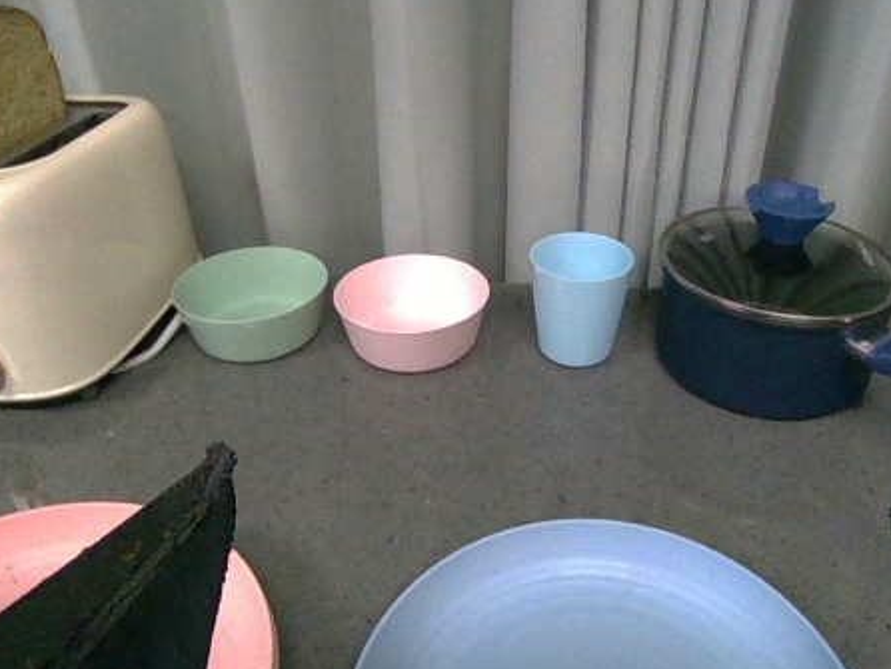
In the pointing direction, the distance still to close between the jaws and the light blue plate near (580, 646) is 17.4 cm.
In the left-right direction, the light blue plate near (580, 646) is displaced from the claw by 3.3 cm to the right.
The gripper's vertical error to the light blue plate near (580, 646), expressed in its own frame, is 26.6 cm down.
